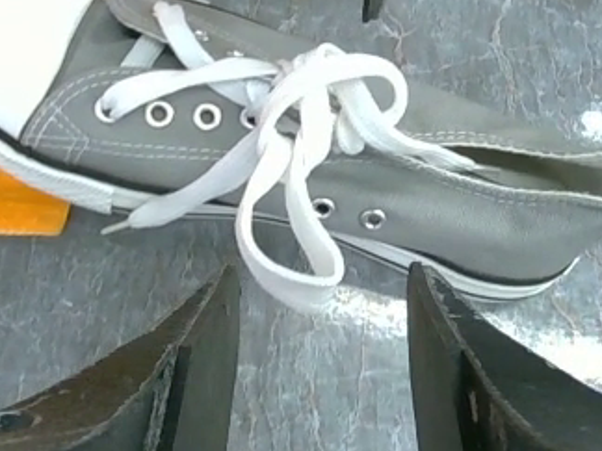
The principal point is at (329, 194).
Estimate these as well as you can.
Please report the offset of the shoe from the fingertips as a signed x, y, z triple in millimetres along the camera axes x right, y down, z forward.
(-64, -49, 82)
